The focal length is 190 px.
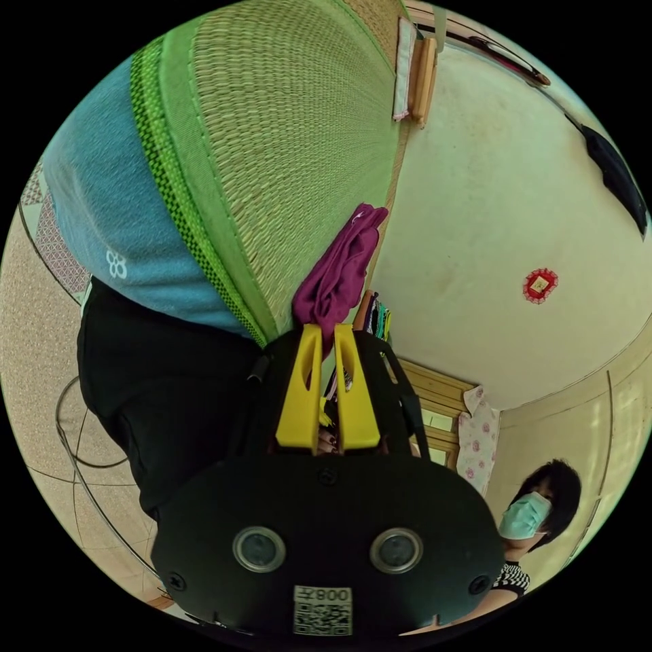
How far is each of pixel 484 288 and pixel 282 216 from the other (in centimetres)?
186.1

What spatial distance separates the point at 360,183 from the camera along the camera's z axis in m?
0.351

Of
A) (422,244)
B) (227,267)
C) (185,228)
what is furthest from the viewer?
(422,244)

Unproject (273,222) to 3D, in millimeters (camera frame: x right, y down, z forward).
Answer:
(-43, -86, 135)

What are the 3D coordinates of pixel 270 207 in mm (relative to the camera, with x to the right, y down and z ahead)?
(-43, -93, 123)

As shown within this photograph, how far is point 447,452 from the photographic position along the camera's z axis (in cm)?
204.6

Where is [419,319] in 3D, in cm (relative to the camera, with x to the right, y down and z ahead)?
(104.3, -12.0, 201.9)

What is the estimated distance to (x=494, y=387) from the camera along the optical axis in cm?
234.9

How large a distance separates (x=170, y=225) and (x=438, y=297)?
198.4 centimetres

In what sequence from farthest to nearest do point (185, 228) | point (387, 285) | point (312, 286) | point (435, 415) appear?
point (435, 415)
point (387, 285)
point (312, 286)
point (185, 228)

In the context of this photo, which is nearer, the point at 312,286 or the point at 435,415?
the point at 312,286

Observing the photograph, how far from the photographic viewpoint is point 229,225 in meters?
0.095

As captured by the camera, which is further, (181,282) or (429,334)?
(429,334)

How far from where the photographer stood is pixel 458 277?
54.40 inches

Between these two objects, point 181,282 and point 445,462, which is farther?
point 445,462

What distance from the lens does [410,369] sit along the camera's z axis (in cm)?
266.3

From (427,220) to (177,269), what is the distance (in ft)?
5.065

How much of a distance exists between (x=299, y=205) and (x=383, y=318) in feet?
5.225

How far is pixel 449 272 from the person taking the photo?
1.392 meters

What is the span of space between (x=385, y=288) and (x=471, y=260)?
2.895 feet

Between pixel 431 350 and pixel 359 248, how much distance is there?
2475 millimetres

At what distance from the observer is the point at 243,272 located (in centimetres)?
12.3

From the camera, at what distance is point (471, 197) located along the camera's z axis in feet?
2.812
